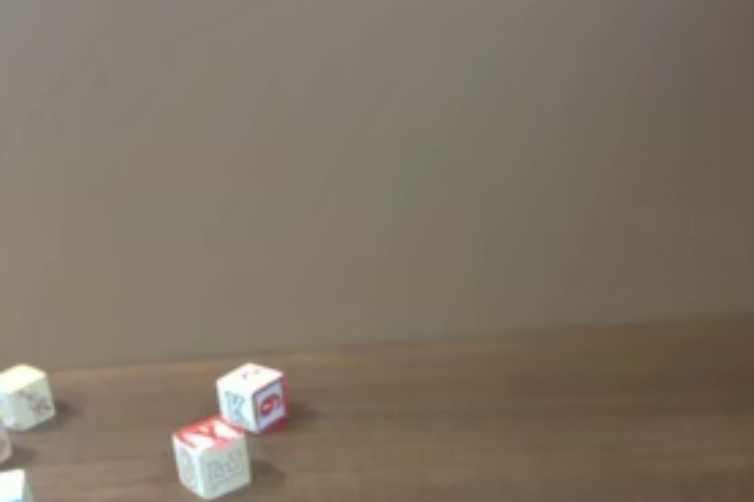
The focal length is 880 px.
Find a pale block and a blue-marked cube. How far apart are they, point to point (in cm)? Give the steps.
Pale block: pixel (212, 449), depth ≈ 46.4 cm
Blue-marked cube: pixel (1, 500), depth ≈ 43.7 cm
Difference in the image plane ≈ 10.6 cm
Depth difference = 46.4 − 43.7 = 2.7 cm
Total distance = √(difference in the image plane² + depth difference²) = √(10.6² + 2.7²) = 10.9 cm
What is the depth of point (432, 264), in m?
0.607
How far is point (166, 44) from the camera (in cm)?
55.1
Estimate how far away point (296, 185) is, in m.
0.587
